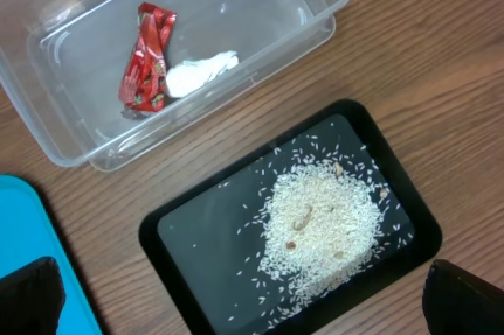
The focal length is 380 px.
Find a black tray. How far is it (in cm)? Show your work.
Position in the image: (201, 237)
Endpoints: (177, 306), (401, 169)
Size in the image = √((401 - 177)² + (306 - 169)²) = 263 px
Real size ≈ 28.5 cm
Distance = focal length · real size / size in the image = 380 · 28.5 / 263 = 41.2 cm
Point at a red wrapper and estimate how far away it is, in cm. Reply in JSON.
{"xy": [144, 82], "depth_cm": 40.1}
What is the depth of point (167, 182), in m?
0.43
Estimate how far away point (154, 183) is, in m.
0.43
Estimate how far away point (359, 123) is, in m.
0.42
